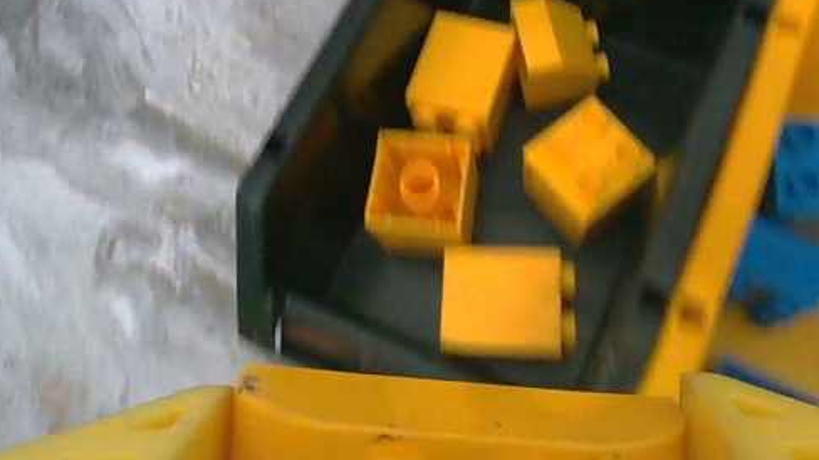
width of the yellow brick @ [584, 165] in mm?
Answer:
44mm.
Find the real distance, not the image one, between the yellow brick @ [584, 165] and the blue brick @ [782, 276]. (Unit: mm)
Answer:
69mm.
